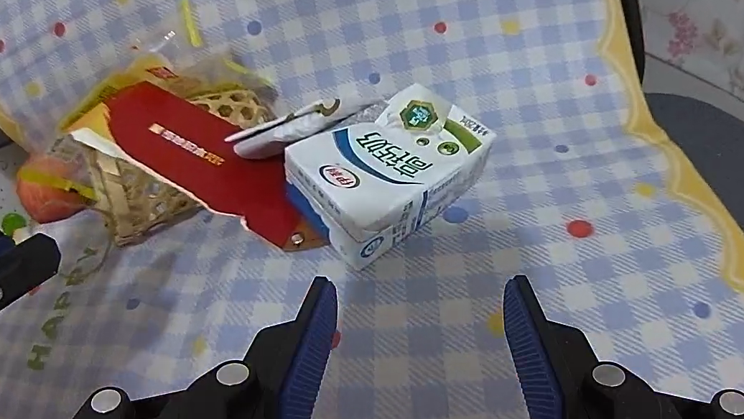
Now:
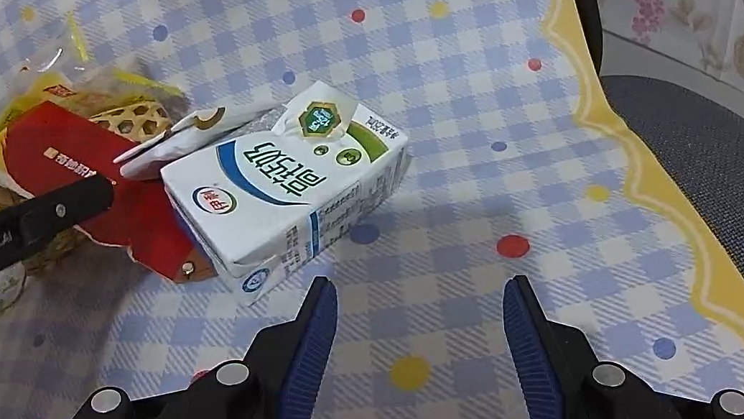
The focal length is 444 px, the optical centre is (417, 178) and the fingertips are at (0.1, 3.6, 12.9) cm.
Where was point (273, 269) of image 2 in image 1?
[386, 238]
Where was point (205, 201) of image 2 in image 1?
[331, 177]
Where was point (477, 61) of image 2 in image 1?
[542, 74]
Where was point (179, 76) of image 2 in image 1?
[270, 69]
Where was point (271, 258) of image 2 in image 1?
[387, 228]
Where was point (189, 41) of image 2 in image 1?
[282, 37]
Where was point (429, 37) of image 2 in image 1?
[501, 51]
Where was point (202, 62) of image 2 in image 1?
[293, 57]
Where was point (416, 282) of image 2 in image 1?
[503, 253]
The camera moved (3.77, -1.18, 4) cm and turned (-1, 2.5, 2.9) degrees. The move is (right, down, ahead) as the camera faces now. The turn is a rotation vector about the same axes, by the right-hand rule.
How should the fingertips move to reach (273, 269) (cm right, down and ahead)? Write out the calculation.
In image 1: (386, 238)
Lens distortion: too large to triangulate
Depth by eye ~ 18.2 cm
Right of the camera ~ -6.2 cm
Down from the camera ~ 3.9 cm
Offset = (right, down, depth) - fingertips = (-6.2, 3.9, 18.2) - (0.1, 3.6, 12.9) = (-6.3, 0.3, 5.3) cm
Between the fingers? no
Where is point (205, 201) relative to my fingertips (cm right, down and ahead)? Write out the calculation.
In image 1: (331, 177)
Lens distortion: too large to triangulate
Depth by eye ~ 17.0 cm
Right of the camera ~ -8.8 cm
Down from the camera ~ 1.0 cm
Offset = (right, down, depth) - fingertips = (-8.8, 1.0, 17.0) - (0.1, 3.6, 12.9) = (-8.9, -2.6, 4.1) cm
Between the fingers? no
